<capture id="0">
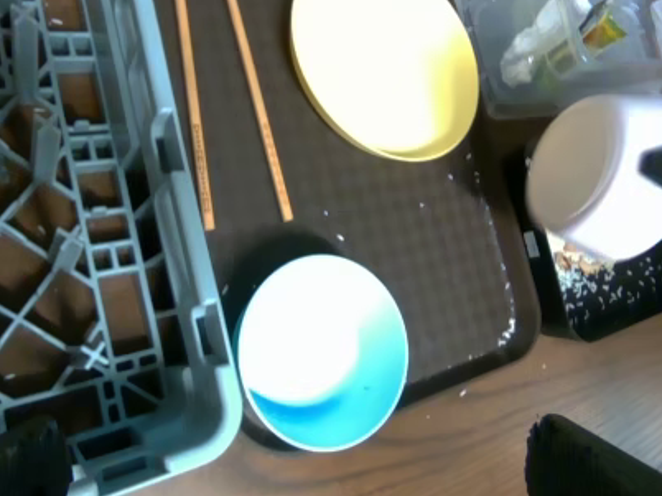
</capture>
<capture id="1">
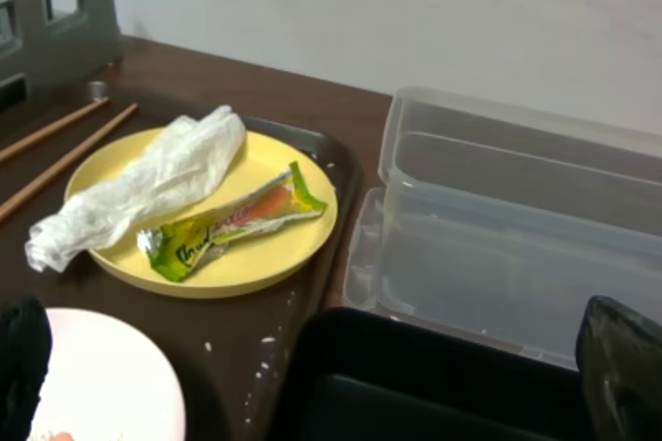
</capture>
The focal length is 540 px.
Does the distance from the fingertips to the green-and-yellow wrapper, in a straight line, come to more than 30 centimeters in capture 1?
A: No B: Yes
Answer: A
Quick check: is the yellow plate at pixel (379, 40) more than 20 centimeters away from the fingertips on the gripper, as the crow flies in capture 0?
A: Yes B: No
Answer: A
